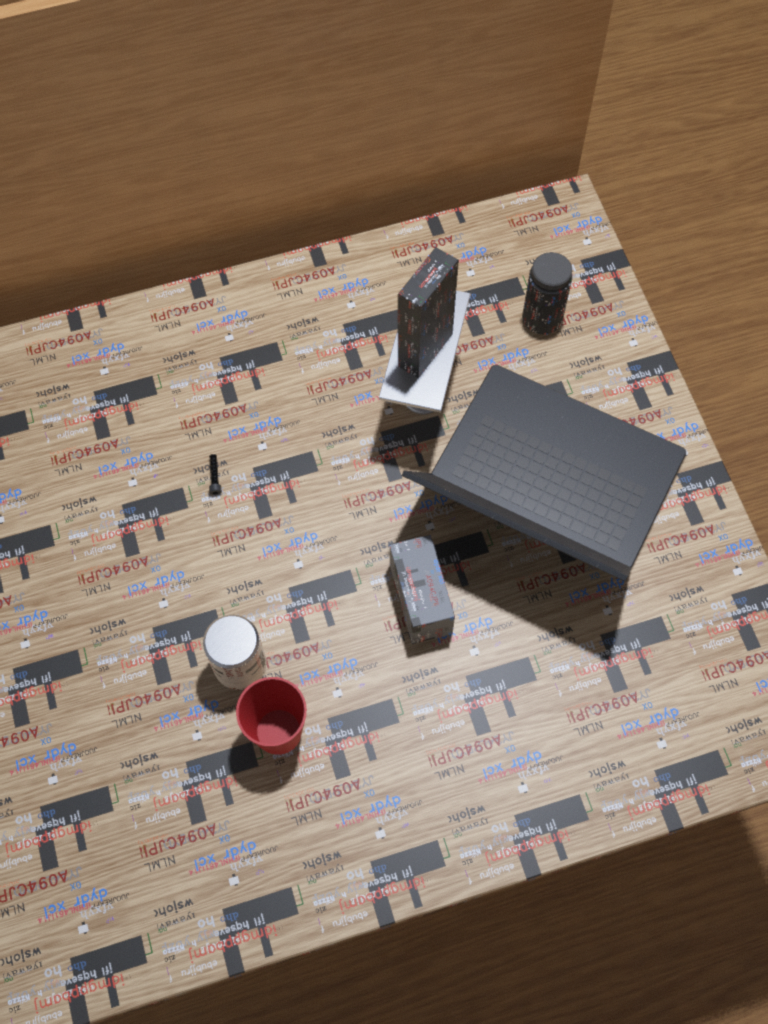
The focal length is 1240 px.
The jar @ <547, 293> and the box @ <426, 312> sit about 1.0 feet from each other.
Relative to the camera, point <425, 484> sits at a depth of 5.4 feet.
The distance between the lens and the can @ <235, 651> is 5.3 feet.
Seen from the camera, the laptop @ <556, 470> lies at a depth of 6.0 feet.
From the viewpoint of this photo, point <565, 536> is 5.9 feet away.
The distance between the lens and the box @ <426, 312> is 5.2 feet.
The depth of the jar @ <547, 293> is 6.0 feet.
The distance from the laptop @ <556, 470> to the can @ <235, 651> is 1.8 feet.
